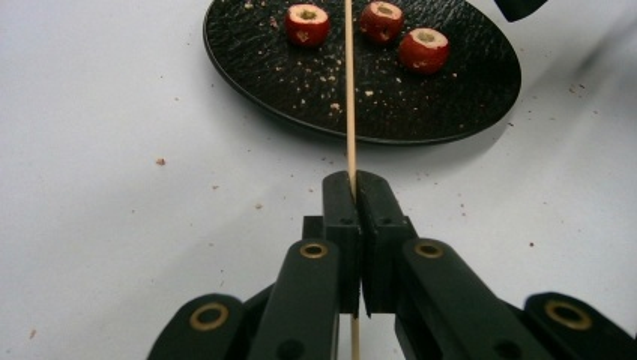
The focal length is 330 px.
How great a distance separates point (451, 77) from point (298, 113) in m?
0.12

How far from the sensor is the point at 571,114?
0.23 metres

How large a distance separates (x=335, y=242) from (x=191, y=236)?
0.09 meters

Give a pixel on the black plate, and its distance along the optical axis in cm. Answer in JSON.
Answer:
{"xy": [263, 81], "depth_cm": 18.3}

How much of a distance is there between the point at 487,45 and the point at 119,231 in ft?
0.83

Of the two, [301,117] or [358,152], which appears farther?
[358,152]

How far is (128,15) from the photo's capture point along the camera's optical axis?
0.24 meters

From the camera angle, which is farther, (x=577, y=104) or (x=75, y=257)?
(x=577, y=104)

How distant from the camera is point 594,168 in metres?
0.20

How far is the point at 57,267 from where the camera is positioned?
0.13 metres

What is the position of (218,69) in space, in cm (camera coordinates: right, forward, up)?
(-5.4, 17.6, 6.0)

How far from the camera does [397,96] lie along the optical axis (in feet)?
0.65

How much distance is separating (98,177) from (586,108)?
310 millimetres

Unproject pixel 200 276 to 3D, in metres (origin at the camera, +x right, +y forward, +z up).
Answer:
(-0.049, 0.134, -0.040)

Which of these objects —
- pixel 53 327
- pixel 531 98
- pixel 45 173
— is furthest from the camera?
pixel 531 98

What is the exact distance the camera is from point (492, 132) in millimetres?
204

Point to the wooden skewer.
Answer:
[349,89]

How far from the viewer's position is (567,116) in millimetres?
223

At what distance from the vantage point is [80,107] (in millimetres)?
180
